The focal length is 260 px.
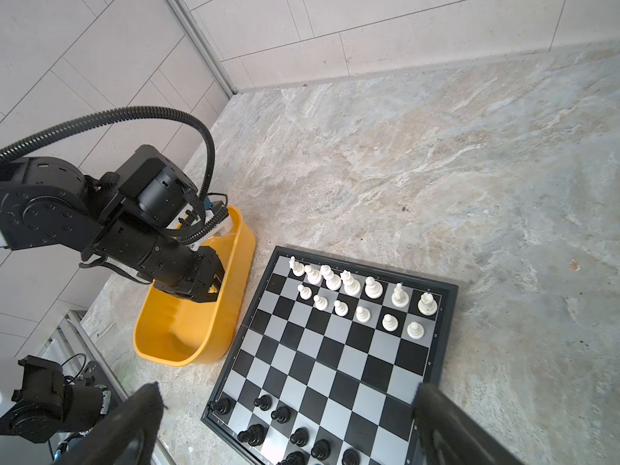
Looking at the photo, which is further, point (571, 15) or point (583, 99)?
point (571, 15)

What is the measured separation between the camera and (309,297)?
351mm

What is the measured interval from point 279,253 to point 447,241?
230 millimetres

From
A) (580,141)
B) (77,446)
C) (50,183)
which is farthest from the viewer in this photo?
(580,141)

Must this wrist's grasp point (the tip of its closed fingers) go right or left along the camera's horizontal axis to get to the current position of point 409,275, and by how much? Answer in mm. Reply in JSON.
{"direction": "right", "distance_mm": 125}

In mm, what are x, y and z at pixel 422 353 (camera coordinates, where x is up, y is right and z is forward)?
(-117, 114, 274)

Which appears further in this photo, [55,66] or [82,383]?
[55,66]

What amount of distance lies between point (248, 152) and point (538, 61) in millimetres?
516

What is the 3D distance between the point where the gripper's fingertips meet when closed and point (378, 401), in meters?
0.22

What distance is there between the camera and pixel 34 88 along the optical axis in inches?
19.63

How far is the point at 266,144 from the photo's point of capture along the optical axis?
606 millimetres

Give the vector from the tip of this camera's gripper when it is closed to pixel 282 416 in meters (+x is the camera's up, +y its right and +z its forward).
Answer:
(-0.140, -0.022, 0.194)

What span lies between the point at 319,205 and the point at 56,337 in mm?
697

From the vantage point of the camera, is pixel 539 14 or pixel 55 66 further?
pixel 55 66

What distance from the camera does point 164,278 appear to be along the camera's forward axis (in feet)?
1.05

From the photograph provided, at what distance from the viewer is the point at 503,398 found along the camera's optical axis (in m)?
0.25

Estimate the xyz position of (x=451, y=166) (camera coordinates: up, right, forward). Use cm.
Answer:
(8.6, 19.7, 39.7)

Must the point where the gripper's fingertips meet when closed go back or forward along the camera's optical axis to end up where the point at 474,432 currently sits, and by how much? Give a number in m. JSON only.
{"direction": "back", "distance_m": 0.021}

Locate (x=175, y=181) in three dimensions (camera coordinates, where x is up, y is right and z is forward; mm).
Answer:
(53, -155, 288)

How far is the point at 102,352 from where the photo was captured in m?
0.48

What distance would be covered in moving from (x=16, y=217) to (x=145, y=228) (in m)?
0.11

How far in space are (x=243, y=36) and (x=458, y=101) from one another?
53.0 cm

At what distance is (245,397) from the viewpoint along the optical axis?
0.32 meters

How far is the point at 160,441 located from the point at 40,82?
2.246 feet

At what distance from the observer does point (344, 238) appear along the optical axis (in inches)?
15.88

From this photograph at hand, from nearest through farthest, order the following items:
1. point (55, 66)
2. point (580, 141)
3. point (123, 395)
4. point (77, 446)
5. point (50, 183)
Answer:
1. point (77, 446)
2. point (50, 183)
3. point (580, 141)
4. point (123, 395)
5. point (55, 66)

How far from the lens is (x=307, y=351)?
0.32 m
